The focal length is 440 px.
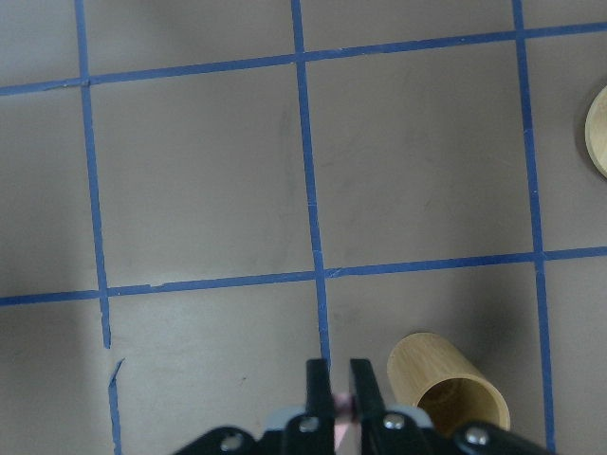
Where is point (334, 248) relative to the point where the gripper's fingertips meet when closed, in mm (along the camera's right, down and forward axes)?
(20, -34, 324)

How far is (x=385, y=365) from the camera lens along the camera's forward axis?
484 mm

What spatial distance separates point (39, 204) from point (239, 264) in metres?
0.238

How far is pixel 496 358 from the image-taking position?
1.571 feet

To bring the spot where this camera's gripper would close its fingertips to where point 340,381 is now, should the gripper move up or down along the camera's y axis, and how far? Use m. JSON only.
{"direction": "down", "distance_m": 0.113}

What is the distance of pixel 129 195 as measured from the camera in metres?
0.494

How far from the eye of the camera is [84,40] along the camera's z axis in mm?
491

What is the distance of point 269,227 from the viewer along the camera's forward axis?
1.597 feet

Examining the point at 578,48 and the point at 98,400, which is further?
the point at 98,400

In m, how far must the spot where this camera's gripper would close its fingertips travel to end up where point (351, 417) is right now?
0.022

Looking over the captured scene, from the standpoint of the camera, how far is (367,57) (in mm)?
477

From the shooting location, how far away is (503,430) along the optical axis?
109mm

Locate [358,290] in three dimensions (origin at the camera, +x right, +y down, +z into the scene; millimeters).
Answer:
(58, 69, 484)

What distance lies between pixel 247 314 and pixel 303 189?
0.152 metres

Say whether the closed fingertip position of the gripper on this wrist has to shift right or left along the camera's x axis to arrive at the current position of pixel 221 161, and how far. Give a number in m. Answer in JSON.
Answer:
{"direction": "left", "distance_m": 0.105}

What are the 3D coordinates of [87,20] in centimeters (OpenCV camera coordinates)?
(-24.3, -23.2, 49.0)

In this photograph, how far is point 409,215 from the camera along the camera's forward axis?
18.87 inches

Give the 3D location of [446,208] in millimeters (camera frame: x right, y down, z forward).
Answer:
(152, -21, 477)

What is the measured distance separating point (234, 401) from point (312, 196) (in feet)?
0.804

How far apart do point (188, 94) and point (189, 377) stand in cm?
31.6

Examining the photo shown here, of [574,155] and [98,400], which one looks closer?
[574,155]

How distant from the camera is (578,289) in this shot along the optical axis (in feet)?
1.551

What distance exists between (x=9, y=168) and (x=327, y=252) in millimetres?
374

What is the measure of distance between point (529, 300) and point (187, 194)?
0.391 meters
